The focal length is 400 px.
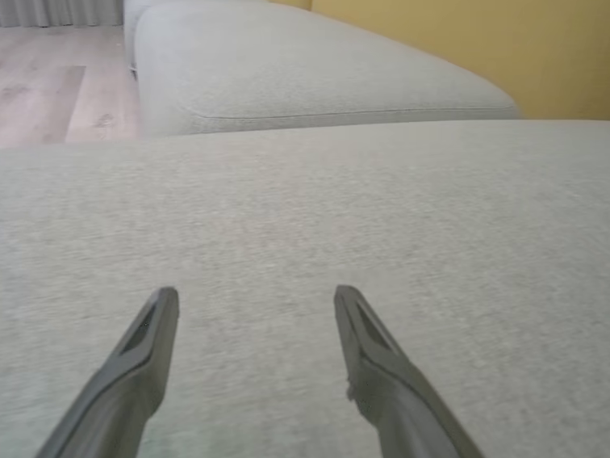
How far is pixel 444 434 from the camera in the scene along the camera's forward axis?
0.066 metres

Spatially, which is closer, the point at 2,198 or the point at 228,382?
the point at 228,382

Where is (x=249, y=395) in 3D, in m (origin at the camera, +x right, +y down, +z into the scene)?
(-0.018, 0.054, 0.122)

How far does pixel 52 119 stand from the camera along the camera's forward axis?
4.207 ft

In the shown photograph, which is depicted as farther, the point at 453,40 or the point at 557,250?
the point at 453,40

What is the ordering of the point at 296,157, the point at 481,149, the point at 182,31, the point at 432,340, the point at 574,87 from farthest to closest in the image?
the point at 182,31, the point at 574,87, the point at 481,149, the point at 296,157, the point at 432,340

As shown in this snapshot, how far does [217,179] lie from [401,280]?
4.80 inches

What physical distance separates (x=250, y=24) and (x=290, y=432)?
0.895 metres

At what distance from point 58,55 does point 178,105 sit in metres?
2.032

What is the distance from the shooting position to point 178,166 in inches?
9.62

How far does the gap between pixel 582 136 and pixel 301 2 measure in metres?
1.380

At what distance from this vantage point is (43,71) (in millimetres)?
1750

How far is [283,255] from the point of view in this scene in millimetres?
182

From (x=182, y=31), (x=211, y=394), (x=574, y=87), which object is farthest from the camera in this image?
(x=182, y=31)

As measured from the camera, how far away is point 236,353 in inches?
5.28

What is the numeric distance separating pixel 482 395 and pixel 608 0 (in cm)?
69.6

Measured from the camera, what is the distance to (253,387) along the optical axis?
125mm

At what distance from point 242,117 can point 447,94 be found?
30.7cm

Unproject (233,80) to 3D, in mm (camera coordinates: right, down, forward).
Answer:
(-98, -201, 548)

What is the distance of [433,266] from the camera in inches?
7.45

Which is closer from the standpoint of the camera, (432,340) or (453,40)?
(432,340)

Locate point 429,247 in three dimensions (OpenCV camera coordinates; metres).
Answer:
(0.060, 0.010, 0.201)

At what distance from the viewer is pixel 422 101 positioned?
0.578 m
